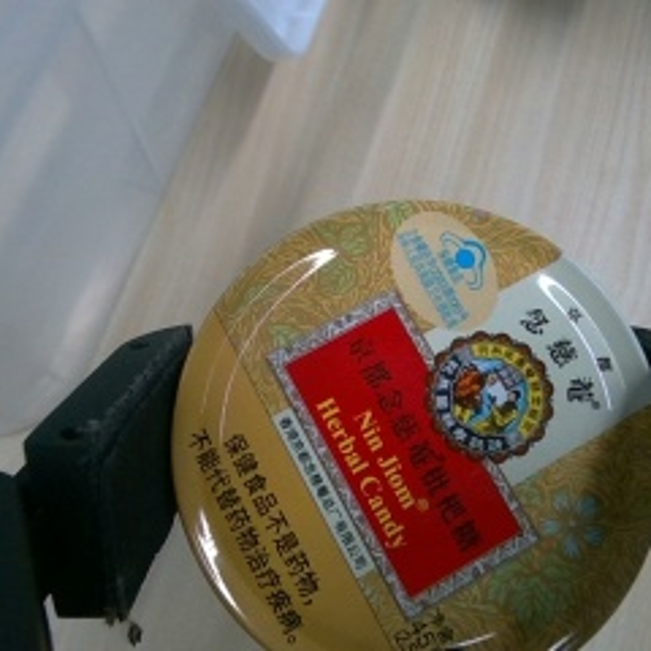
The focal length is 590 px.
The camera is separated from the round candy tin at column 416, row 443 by 8 cm.
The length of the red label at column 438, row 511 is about 3 cm.
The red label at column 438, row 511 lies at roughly 8 cm from the camera.
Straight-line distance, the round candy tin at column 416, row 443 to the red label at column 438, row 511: 1 cm.
